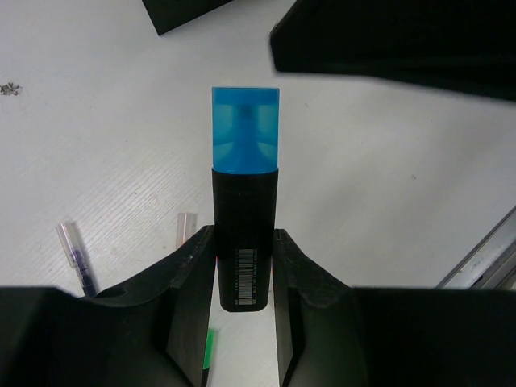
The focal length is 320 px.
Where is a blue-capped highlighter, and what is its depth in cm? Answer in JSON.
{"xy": [246, 112], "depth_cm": 11.7}
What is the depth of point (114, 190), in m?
0.309
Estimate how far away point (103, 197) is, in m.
0.308
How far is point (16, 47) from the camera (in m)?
0.321
